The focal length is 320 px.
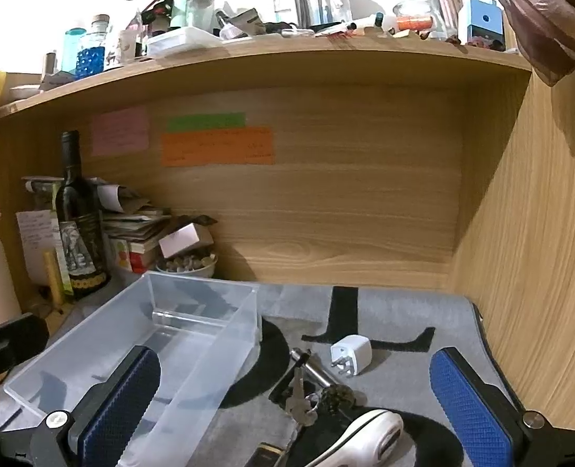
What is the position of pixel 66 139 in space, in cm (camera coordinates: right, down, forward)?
(-32.6, -14.7, 38.6)

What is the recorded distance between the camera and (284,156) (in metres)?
0.525

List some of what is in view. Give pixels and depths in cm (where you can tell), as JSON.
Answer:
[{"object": "white plug adapter", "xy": [351, 354], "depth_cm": 32.0}, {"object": "clear plastic bin", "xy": [196, 364]}]

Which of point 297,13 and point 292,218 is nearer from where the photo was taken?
point 297,13

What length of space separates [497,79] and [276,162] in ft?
1.183

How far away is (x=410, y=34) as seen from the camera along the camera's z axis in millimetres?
261

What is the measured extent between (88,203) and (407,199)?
0.503 meters

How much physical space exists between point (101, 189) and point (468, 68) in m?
0.532

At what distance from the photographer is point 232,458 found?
0.219 metres

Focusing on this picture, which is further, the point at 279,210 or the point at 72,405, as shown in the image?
the point at 279,210

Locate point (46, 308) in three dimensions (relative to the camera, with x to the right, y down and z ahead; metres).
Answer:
(-0.433, 0.123, 0.452)

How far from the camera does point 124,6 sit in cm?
46.4

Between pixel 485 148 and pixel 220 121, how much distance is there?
41.8 cm

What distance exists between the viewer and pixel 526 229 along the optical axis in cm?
27.7

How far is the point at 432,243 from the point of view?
51.9 cm

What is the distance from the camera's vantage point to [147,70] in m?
0.305

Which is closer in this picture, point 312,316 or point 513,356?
point 513,356

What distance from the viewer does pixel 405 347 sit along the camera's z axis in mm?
366
